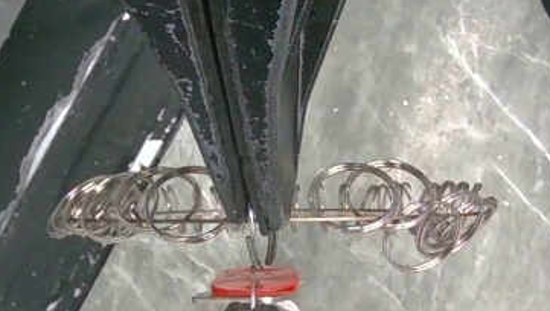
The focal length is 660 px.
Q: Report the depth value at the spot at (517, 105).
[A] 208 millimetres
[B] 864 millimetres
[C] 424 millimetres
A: [C] 424 millimetres
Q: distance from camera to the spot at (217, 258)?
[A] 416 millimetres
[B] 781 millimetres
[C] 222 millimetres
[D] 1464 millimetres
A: [A] 416 millimetres
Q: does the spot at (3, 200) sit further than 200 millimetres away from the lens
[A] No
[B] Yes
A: [B] Yes
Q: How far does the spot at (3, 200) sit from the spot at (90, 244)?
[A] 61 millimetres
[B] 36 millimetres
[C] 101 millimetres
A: [A] 61 millimetres
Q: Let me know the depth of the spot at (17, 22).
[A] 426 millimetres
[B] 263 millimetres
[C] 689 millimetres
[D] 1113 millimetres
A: [A] 426 millimetres
